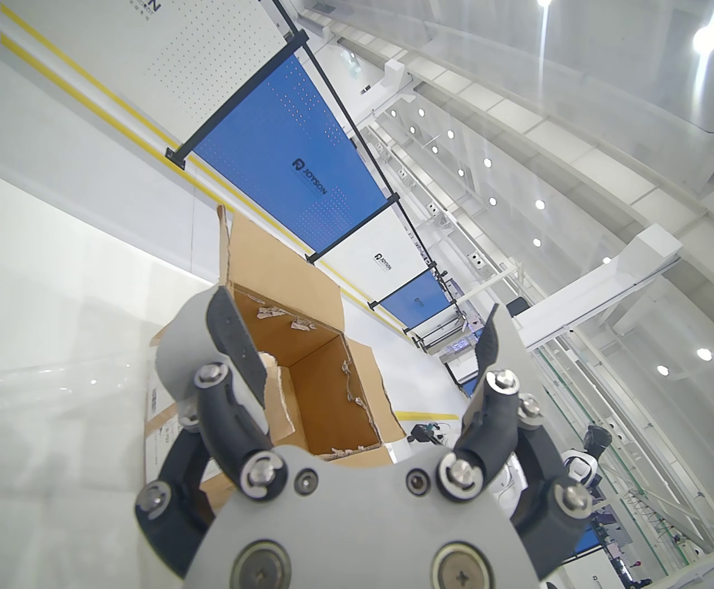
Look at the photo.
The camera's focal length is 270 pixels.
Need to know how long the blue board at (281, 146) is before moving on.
Around 1.38 m
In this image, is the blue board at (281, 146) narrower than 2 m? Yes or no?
Yes
